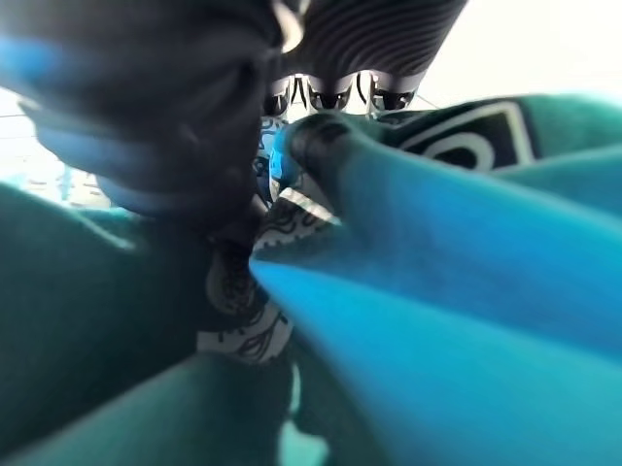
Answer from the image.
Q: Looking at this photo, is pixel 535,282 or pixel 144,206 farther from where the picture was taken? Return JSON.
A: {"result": "pixel 144,206"}
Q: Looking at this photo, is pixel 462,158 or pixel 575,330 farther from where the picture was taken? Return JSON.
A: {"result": "pixel 462,158"}
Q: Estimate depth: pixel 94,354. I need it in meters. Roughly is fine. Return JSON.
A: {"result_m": 0.05}
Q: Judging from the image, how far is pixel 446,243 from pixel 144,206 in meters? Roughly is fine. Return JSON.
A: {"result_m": 0.06}
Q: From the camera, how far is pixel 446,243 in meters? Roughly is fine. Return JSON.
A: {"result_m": 0.05}
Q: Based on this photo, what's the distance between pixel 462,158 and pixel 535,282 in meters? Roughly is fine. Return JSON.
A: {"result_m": 0.04}
